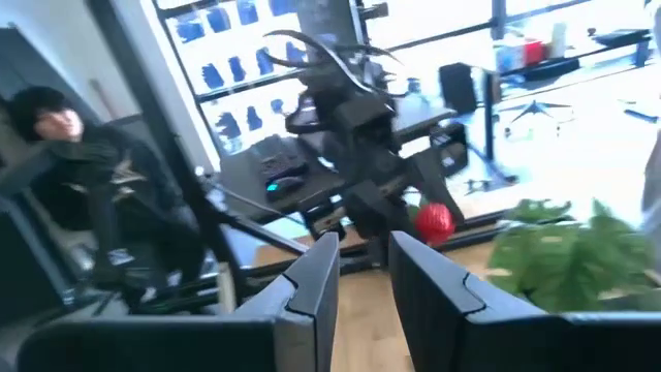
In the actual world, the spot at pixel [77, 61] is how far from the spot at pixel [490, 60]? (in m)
3.56 m.
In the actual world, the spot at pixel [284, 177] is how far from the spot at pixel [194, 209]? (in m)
0.49 m.
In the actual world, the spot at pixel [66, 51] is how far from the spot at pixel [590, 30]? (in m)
4.27 m.
